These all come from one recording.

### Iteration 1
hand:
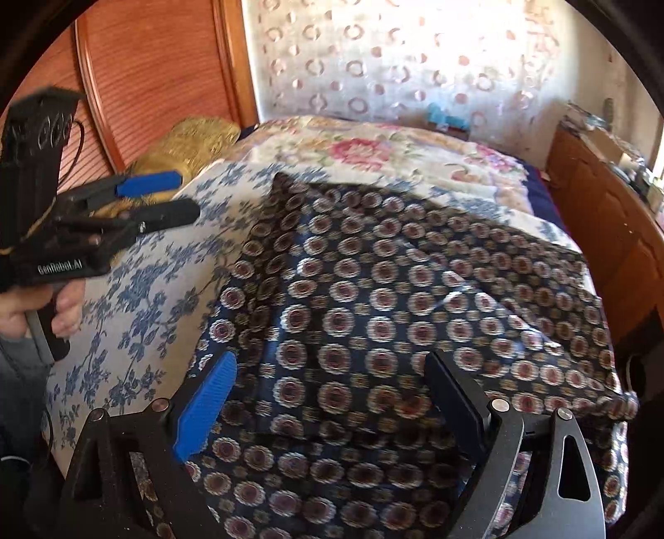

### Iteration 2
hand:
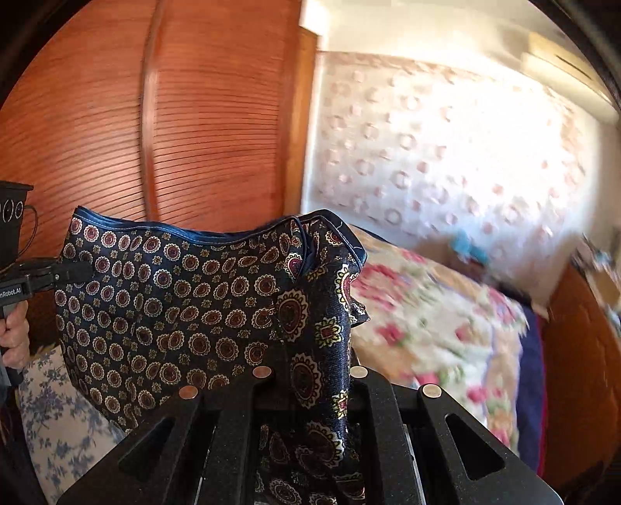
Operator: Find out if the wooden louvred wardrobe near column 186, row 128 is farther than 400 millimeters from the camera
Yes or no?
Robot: Yes
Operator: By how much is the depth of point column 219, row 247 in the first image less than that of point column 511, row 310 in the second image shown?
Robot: 626 millimeters
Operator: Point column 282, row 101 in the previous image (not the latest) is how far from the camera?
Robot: About 1821 millimeters
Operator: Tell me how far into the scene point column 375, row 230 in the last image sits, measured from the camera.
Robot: About 1990 millimeters
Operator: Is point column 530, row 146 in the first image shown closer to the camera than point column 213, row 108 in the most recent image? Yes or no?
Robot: No
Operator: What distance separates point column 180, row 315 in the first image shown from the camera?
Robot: About 255 millimeters
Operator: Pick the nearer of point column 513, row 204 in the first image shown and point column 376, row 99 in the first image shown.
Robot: Point column 513, row 204 in the first image shown
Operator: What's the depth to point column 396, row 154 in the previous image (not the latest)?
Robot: About 1000 millimeters
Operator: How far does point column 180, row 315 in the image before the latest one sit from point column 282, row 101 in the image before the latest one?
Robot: About 2261 millimeters
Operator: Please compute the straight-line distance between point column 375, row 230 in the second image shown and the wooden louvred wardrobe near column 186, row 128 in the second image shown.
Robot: About 1621 millimeters
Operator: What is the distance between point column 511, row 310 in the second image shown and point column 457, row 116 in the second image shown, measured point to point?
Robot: About 1321 millimeters
